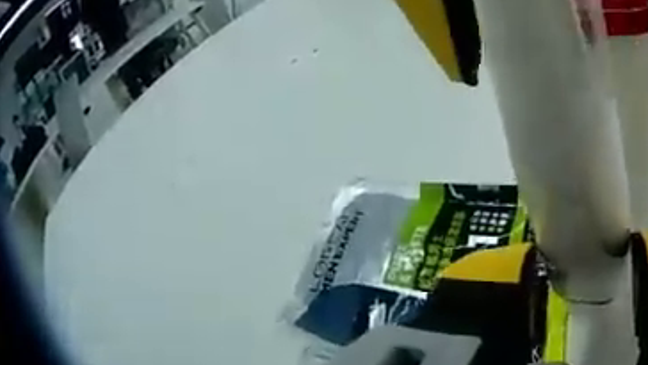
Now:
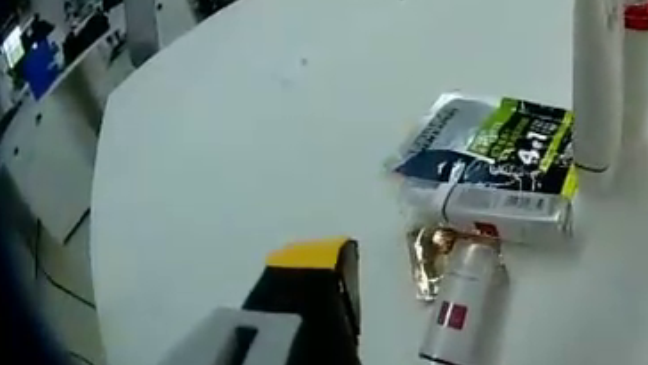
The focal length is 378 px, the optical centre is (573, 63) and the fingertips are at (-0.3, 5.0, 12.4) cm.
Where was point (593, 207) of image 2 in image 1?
[601, 355]
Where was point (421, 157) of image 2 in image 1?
[324, 299]
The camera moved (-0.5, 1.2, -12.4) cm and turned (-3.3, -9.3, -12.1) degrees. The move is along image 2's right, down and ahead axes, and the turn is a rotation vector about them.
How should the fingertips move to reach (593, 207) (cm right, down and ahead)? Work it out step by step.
In image 1: (601, 355)
Lens distortion: too large to triangulate
Depth ~ 25.9 cm
Right of the camera ~ 1.5 cm
Down from the camera ~ 10.4 cm
Offset = (right, down, depth) - fingertips = (1.5, 10.4, 25.9) - (-0.3, 5.0, 12.4) = (1.8, 5.4, 13.5) cm
Would closing now pinch that exact spot? no
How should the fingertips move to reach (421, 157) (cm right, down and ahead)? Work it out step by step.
In image 1: (324, 299)
Lens distortion: too large to triangulate
Depth ~ 29.4 cm
Right of the camera ~ -12.8 cm
Down from the camera ~ 7.9 cm
Offset = (right, down, depth) - fingertips = (-12.8, 7.9, 29.4) - (-0.3, 5.0, 12.4) = (-12.5, 2.9, 17.0) cm
Would closing now pinch that exact spot? no
